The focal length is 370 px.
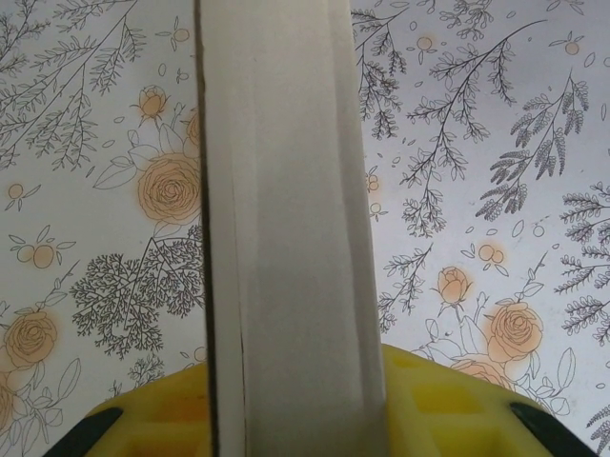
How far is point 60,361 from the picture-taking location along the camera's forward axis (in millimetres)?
190

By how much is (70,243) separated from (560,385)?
270 millimetres

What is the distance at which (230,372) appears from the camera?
0.063m

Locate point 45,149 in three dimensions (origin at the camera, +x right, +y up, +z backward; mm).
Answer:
(-152, 46, -212)

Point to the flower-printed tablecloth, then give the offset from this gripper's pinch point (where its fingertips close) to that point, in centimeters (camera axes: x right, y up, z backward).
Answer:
(497,190), offset (10.4, 5.6, -11.3)

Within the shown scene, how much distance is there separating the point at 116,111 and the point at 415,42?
184 mm

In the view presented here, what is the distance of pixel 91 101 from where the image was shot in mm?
218

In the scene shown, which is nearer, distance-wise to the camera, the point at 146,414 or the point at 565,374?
the point at 146,414

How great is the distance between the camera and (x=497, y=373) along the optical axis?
188mm

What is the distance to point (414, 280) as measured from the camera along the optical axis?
0.648 feet

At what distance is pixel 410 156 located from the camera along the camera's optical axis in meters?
0.211

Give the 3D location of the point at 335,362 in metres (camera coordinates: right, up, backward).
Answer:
(0.005, -0.023, -0.064)

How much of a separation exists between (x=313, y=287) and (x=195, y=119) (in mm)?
181

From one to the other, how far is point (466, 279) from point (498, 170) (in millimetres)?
65

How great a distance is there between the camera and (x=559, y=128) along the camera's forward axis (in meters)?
0.214

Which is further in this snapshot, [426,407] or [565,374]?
[565,374]

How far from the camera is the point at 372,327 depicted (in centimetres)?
6.6

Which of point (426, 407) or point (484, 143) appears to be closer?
point (426, 407)
